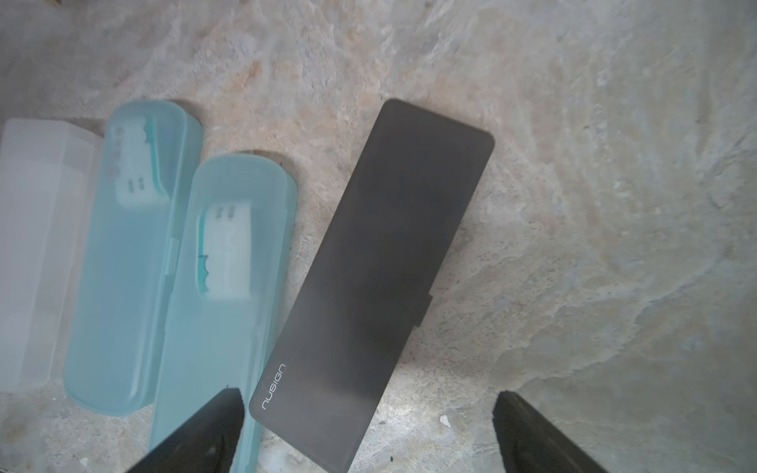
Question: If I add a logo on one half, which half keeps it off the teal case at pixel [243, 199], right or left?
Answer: right

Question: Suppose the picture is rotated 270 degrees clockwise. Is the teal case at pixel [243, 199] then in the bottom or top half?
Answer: bottom

